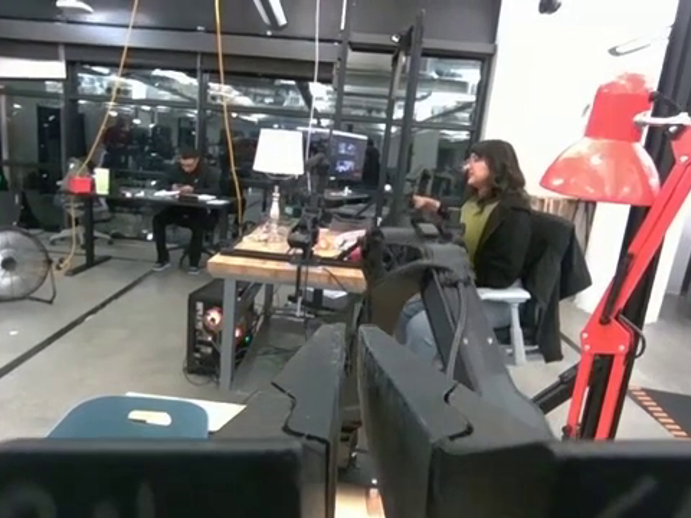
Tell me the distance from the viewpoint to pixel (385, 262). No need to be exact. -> Depth: 20 inches.
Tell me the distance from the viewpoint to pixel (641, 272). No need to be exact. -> Depth: 21 inches.
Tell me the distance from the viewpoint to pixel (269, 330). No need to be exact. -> Depth: 114 inches.
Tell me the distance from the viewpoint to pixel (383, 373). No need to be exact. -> Depth: 3 inches.
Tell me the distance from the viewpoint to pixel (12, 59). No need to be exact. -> Depth: 178 inches.
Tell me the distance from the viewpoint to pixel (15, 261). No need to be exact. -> Depth: 130 inches.
